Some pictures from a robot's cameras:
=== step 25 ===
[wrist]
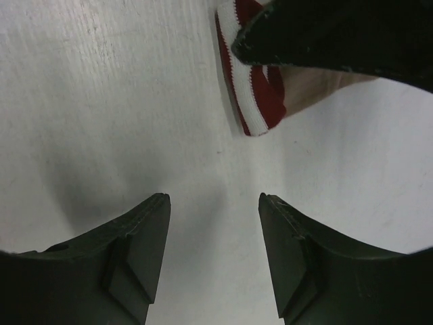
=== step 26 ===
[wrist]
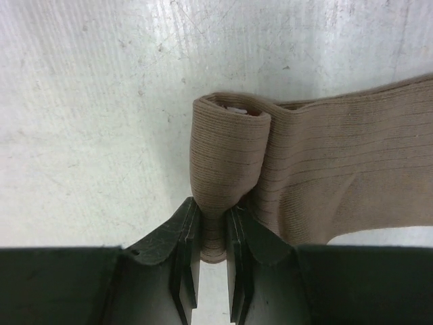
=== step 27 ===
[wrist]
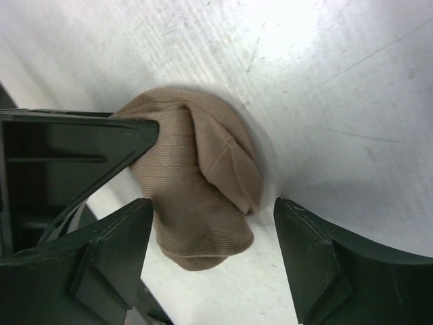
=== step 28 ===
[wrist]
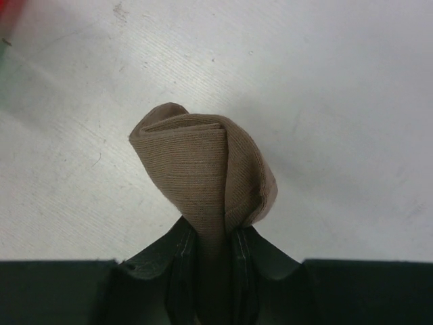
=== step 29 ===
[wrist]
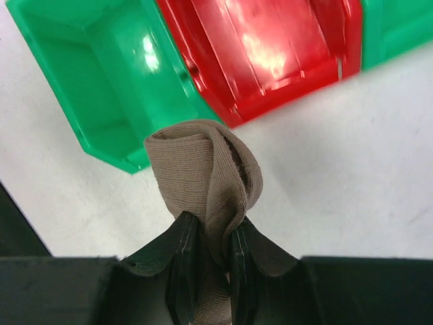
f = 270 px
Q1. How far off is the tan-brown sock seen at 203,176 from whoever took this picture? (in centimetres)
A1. 12.9cm

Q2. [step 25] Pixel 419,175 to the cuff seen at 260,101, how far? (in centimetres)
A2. 29.5cm

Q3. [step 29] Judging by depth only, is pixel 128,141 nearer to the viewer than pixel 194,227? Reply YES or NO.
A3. NO

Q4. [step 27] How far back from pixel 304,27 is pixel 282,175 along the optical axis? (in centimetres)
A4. 4.2cm

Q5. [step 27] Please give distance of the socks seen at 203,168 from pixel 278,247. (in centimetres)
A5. 7.6cm

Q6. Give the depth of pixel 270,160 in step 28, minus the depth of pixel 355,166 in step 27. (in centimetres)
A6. 17.8cm

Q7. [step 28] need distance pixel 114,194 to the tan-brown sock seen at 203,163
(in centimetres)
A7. 23.5cm

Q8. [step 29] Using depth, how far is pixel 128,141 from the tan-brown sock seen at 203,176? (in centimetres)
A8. 18.4cm

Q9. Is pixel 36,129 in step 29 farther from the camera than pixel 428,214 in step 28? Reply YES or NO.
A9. YES

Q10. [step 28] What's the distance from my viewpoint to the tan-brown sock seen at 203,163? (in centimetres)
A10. 11.1cm

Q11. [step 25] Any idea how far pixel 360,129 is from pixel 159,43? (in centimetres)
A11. 19.3cm

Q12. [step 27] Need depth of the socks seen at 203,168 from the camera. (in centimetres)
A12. 14.5cm

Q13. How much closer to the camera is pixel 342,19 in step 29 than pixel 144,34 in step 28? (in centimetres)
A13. 8.7cm

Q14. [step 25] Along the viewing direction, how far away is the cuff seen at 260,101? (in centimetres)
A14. 15.1cm

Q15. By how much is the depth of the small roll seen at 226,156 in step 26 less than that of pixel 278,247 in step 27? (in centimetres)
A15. 6.2cm

